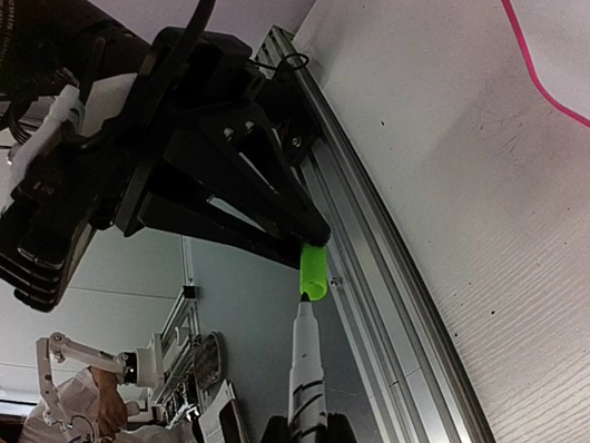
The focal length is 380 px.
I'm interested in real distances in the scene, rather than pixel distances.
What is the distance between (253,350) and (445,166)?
0.378m

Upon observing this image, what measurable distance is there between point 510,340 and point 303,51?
515mm

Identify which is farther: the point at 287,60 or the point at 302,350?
the point at 287,60

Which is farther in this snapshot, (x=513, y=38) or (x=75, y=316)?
(x=75, y=316)

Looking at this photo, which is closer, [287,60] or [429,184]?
[429,184]

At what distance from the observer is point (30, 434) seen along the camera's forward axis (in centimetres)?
67.1

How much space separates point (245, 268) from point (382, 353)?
32.0 centimetres

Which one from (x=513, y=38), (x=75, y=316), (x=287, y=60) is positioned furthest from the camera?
(x=75, y=316)

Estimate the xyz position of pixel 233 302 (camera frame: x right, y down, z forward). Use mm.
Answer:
(-103, 133, 622)

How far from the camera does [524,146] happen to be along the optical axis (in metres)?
0.242

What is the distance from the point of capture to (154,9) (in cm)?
53.7

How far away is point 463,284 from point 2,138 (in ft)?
3.193

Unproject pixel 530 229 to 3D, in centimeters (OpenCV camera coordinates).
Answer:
(16.3, 0.5, 23.2)

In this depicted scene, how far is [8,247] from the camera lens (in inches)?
3.08

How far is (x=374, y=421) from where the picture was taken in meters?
0.309

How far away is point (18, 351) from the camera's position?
5.762 feet

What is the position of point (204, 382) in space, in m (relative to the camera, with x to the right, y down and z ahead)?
(-0.172, 0.300, 0.664)

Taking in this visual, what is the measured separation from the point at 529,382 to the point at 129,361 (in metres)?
0.937

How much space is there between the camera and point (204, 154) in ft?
0.477

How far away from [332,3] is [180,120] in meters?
0.494

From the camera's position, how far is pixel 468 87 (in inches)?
11.60

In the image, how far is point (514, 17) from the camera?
16.7 centimetres

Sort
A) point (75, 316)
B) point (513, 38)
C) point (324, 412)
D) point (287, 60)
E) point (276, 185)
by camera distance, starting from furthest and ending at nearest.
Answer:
point (75, 316) → point (287, 60) → point (513, 38) → point (276, 185) → point (324, 412)
